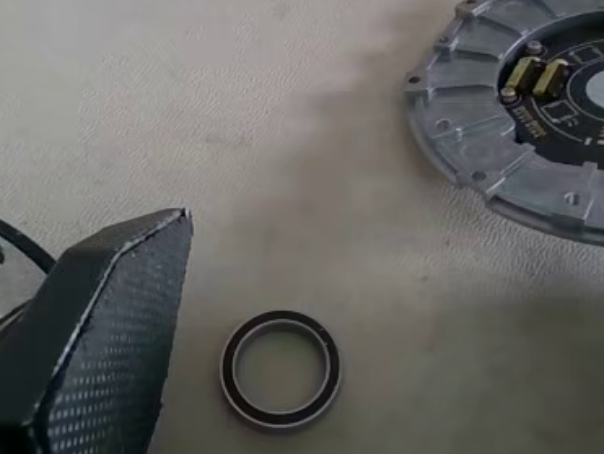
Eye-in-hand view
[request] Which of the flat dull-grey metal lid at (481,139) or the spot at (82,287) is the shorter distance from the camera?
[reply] The spot at (82,287)
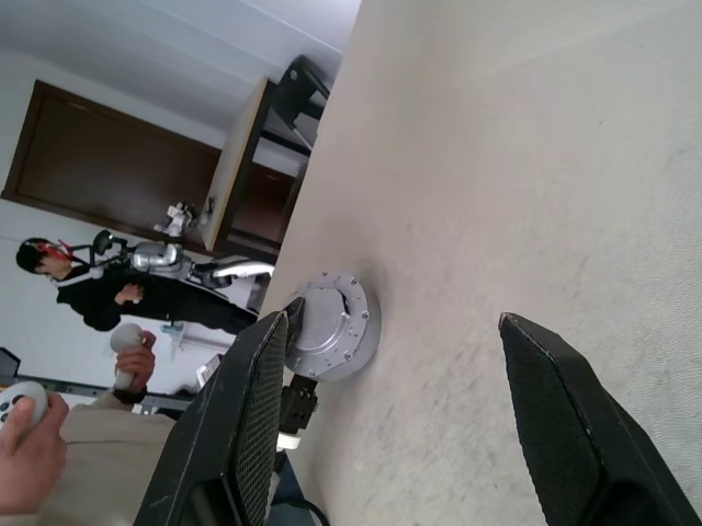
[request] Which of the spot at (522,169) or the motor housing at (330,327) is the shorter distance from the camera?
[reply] The spot at (522,169)
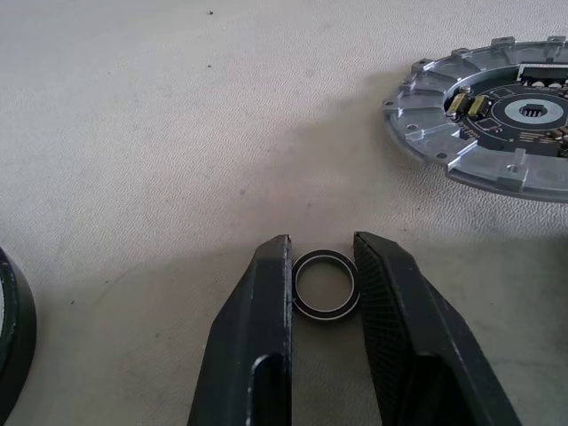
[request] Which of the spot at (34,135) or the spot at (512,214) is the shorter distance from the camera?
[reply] The spot at (512,214)
